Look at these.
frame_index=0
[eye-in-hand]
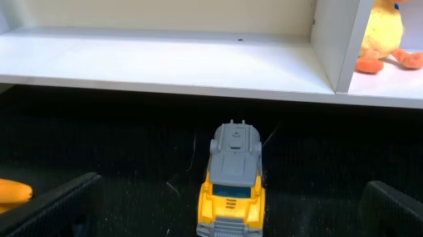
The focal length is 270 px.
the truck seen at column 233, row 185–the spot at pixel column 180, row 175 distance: 10.9 cm
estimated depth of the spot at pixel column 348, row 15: 25.6 cm
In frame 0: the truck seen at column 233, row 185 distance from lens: 21.8 cm
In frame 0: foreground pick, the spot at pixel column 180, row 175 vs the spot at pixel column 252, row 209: The spot at pixel column 252, row 209
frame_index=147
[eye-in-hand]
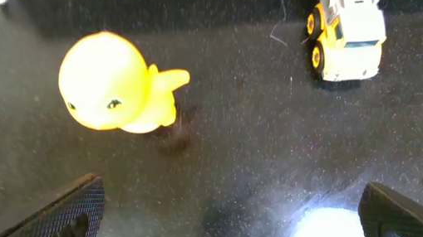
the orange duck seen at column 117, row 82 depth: 18.4 cm
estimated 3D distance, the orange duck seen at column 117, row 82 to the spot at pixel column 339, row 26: 20.8 cm
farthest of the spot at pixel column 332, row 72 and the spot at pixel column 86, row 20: The spot at pixel column 86, row 20
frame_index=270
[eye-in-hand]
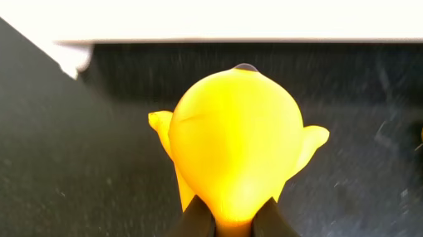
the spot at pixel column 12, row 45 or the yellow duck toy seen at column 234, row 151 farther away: The spot at pixel column 12, row 45
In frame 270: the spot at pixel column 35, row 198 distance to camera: 30.9 cm
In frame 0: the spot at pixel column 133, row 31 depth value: 46.8 cm
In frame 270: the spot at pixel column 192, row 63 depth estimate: 34.2 cm
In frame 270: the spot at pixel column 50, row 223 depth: 29.6 cm
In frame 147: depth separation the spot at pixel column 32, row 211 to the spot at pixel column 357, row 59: 18.3 cm
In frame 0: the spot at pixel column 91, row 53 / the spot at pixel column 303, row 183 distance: 33.1 cm
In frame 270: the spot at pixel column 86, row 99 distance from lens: 34.5 cm
